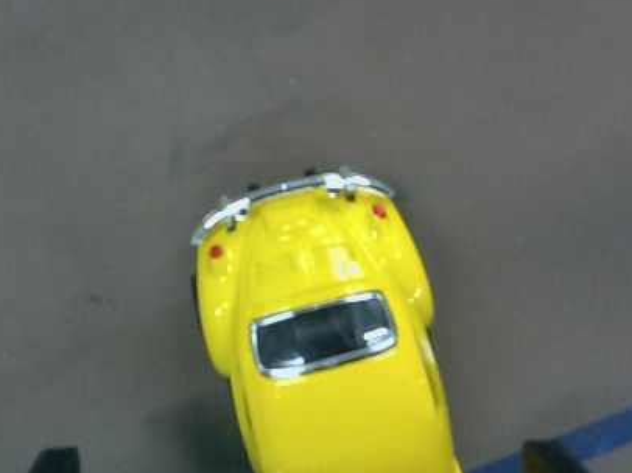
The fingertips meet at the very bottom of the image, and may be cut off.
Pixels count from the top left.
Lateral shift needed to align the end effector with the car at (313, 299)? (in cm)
0.1 right
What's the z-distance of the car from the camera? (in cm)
12.9
